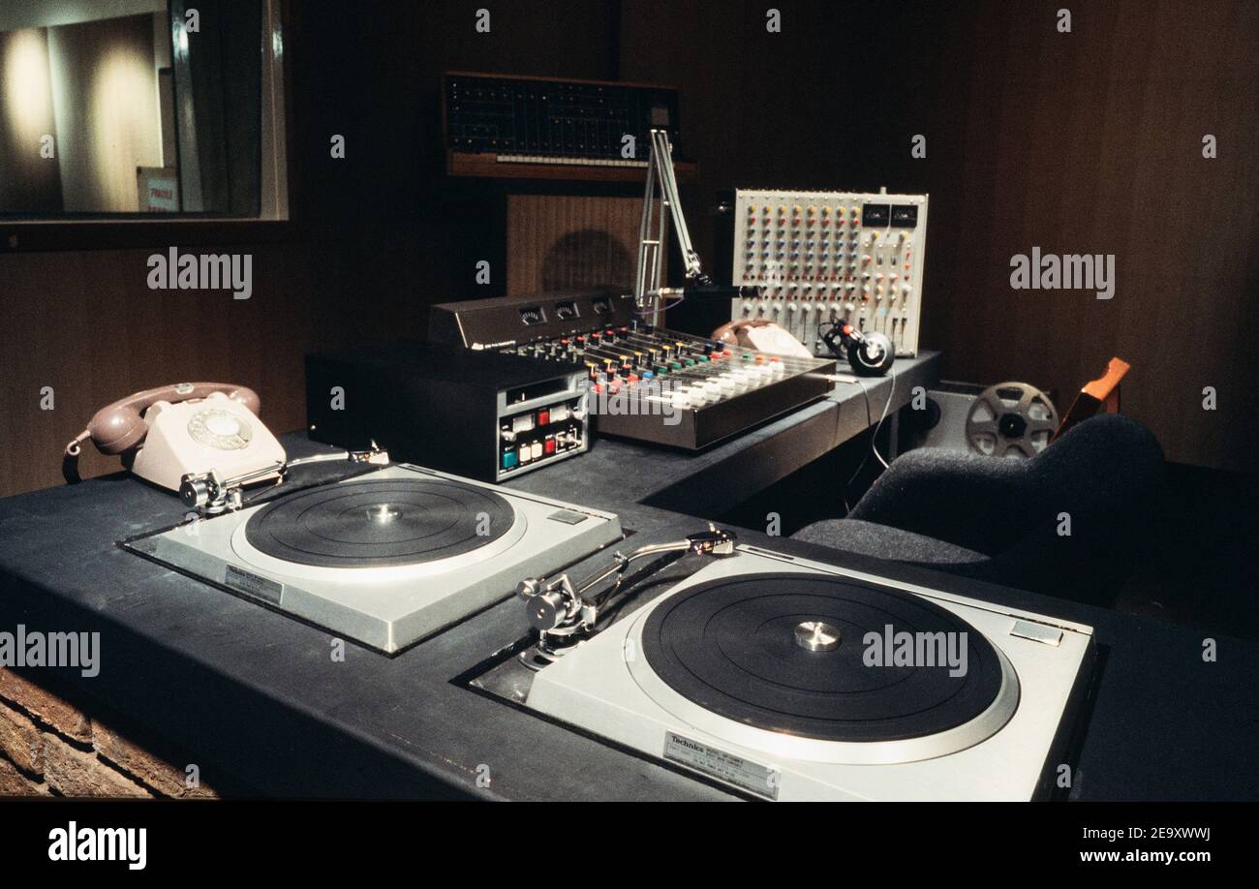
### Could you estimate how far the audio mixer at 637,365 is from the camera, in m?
2.427 meters

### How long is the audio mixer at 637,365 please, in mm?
683 millimeters

